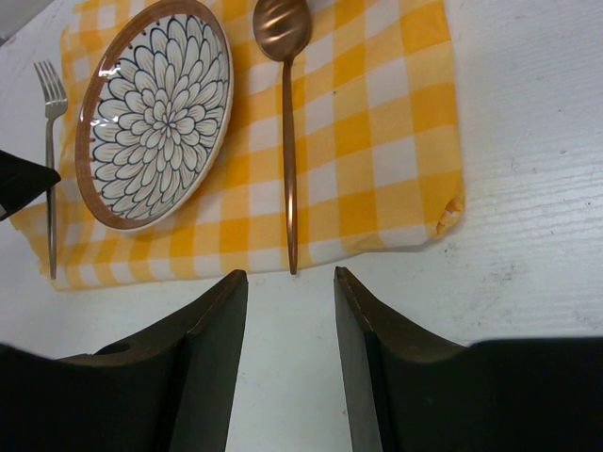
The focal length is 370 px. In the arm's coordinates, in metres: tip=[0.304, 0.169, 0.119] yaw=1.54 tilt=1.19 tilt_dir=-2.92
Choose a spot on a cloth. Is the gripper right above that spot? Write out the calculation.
Cloth: pixel (380, 167)
Spot straight below the gripper: (378, 291)
Offset right in the image ≈ 0.015 m
Offset up in the image ≈ 0.068 m
Image right, in the arm's axes = (cos(yaw), sin(yaw)) = (cos(1.54), sin(1.54)) = (0.031, 1.000)
Image up, in the arm's axes = (-sin(yaw), cos(yaw)) = (-1.000, 0.031)
Move = offset right · image right + offset up · image up = 0.015 · (0.031, 1.000) + 0.068 · (-1.000, 0.031) = (-0.068, 0.017) m
New position = tip + move = (0.304, 0.169) + (-0.068, 0.017) = (0.236, 0.186) m
Length of the move = √((-0.068)² + 0.017²) = 0.070 m
Lined up (within 0.02 m)? 0.070 ≥ 0.02, so no
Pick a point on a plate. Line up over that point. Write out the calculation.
Plate: pixel (155, 113)
Spot straight below the gripper: (378, 291)
Offset right in the image ≈ -0.202 m
Offset up in the image ≈ 0.176 m
Image right, in the arm's axes = (cos(yaw), sin(yaw)) = (cos(1.54), sin(1.54)) = (0.031, 1.000)
Image up, in the arm's axes = (-sin(yaw), cos(yaw)) = (-1.000, 0.031)
Move = offset right · image right + offset up · image up = -0.202 · (0.031, 1.000) + 0.176 · (-1.000, 0.031) = (-0.182, -0.197) m
New position = tip + move = (0.304, 0.169) + (-0.182, -0.197) = (0.122, -0.028) m
Length of the move = √((-0.182)² + (-0.197)²) = 0.268 m
Lined up before moving (within 0.02 m)? 0.268 ≥ 0.02, so no
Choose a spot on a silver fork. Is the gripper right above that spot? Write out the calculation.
Silver fork: pixel (55, 96)
Spot straight below the gripper: (378, 291)
Offset right in the image ≈ -0.340 m
Offset up in the image ≈ 0.228 m
Image right, in the arm's axes = (cos(yaw), sin(yaw)) = (cos(1.54), sin(1.54)) = (0.031, 1.000)
Image up, in the arm's axes = (-sin(yaw), cos(yaw)) = (-1.000, 0.031)
Move = offset right · image right + offset up · image up = -0.340 · (0.031, 1.000) + 0.228 · (-1.000, 0.031) = (-0.239, -0.333) m
New position = tip + move = (0.304, 0.169) + (-0.239, -0.333) = (0.065, -0.164) m
Length of the move = √((-0.239)² + (-0.333)²) = 0.410 m
Lined up (within 0.02 m)? 0.410 ≥ 0.02, so no
